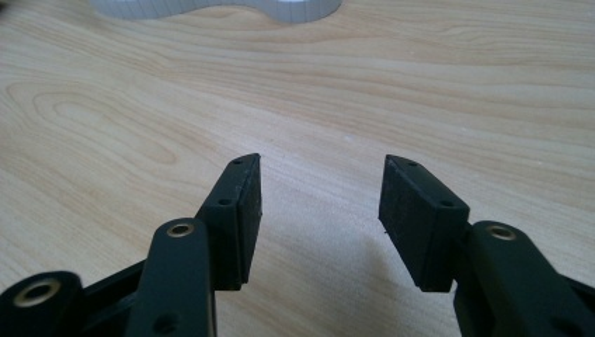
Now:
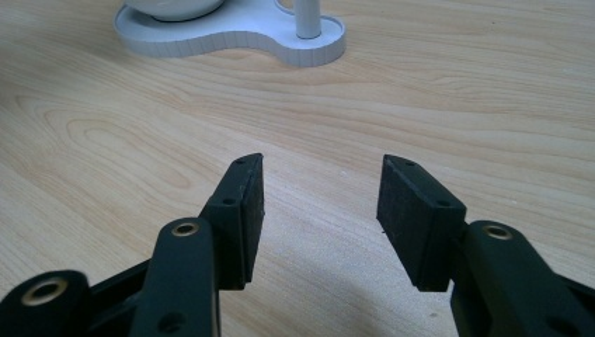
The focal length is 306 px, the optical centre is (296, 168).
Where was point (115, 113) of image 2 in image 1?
[88, 83]
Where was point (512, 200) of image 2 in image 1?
[537, 160]
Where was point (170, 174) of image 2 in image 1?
[153, 149]
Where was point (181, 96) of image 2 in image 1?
[161, 61]
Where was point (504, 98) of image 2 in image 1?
[522, 48]
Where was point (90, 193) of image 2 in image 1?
[65, 174]
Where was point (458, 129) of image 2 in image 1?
[472, 85]
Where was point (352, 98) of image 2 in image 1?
[353, 56]
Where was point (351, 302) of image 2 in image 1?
[364, 282]
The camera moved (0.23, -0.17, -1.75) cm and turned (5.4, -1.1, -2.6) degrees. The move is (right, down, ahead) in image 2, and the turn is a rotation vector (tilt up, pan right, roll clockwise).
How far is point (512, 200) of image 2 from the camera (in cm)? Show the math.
Same point in image 1: (537, 160)
Lens distortion: small
Corrected for the turn = (537, 160) rotated by (-5.4, 1.1, 2.6) degrees = (547, 200)
Disparity in x = 547 - 512 = 35 px
Pixels from centre = 547 - 296 = 251 px
Depth = (focal length * move right - pixels from centre * move ahead) / disparity = (306 * 0.23 - 251 * (-1.75)) / 35 = (70.38 - (-439.25)) / 35 = 509.63 / 35 = 14.6 cm
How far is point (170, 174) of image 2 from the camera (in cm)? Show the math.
Same point in image 1: (153, 149)
Lens distortion: small
Corrected for the turn = (153, 149) rotated by (-5.4, 1.1, 2.6) degrees = (161, 172)
Disparity in x = 161 - 170 = -9 px, too small to triangulate
Depth by eye ~ 17.8 cm
